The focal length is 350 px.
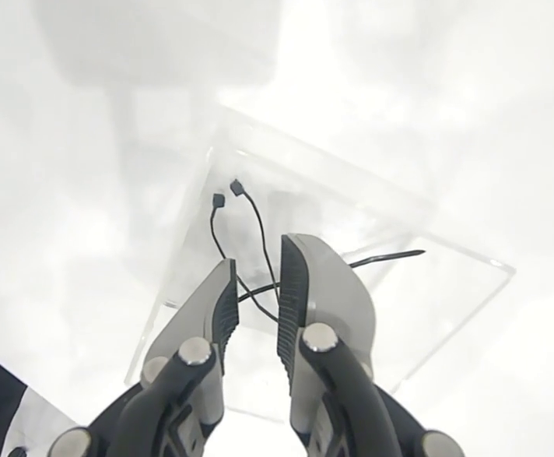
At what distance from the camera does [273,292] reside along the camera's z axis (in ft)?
0.500

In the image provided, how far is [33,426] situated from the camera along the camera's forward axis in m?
1.175

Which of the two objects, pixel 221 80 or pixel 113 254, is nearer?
pixel 221 80

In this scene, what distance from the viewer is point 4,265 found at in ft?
0.456

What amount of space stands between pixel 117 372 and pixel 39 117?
0.415ft

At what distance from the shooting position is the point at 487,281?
0.519ft

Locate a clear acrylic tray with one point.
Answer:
(429,309)

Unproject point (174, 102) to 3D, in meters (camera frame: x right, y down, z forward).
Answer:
(-0.034, -0.041, 0.117)

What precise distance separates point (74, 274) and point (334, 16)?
13.7cm

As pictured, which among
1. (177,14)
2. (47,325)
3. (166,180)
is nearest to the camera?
(177,14)

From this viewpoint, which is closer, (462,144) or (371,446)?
(371,446)

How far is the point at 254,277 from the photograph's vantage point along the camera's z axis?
150 mm

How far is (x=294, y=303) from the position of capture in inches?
3.79

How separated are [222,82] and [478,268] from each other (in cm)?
13.0

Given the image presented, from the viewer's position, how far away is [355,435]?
2.52 inches

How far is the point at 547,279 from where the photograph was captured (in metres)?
0.160

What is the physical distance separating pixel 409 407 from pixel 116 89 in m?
0.217

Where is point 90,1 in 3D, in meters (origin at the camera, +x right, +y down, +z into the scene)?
(-0.054, -0.065, 0.103)
